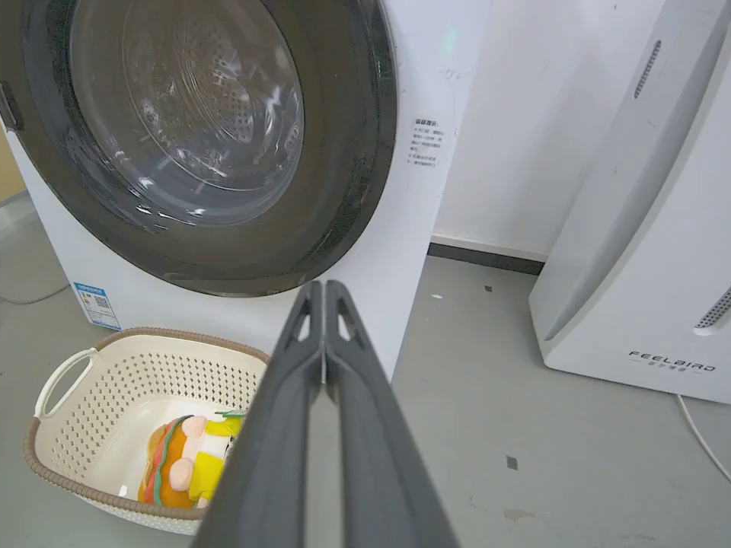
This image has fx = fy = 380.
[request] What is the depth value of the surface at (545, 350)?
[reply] 30.6in
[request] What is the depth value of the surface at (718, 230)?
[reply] 21.3in
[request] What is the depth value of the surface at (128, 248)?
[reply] 19.1in
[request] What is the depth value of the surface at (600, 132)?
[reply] 32.1in
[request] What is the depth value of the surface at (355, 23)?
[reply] 11.4in
